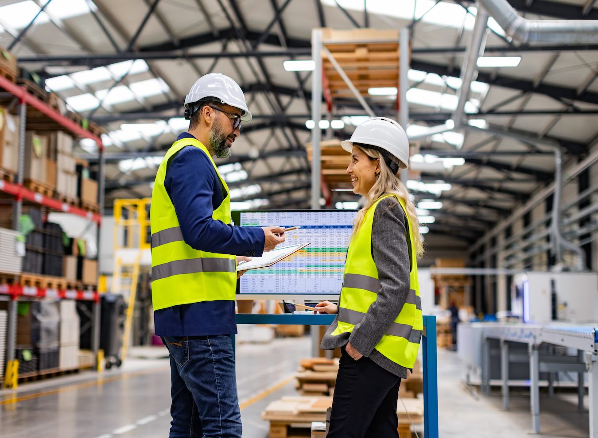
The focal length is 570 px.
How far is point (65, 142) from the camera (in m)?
9.312
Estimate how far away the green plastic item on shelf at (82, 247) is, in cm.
1008.6
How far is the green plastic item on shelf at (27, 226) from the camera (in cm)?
832.8
